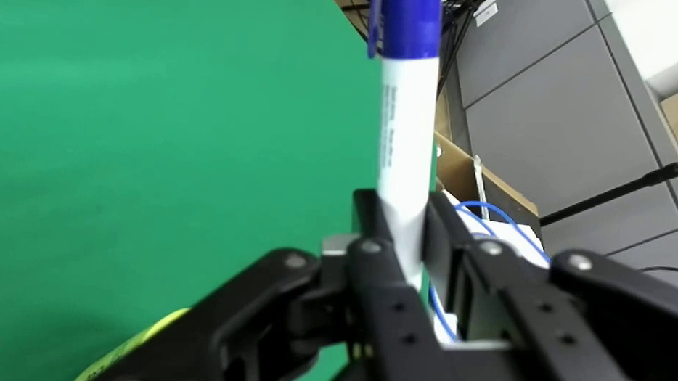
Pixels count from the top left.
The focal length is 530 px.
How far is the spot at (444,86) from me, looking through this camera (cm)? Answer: Around 298.0 centimeters
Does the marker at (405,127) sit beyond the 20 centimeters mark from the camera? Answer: No
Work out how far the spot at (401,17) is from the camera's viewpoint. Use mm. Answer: Around 142 millimeters
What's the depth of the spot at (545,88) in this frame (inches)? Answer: Around 93.0 inches
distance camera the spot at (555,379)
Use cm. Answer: Around 8.2 centimeters
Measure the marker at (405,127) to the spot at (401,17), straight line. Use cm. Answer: Around 3.0 centimeters
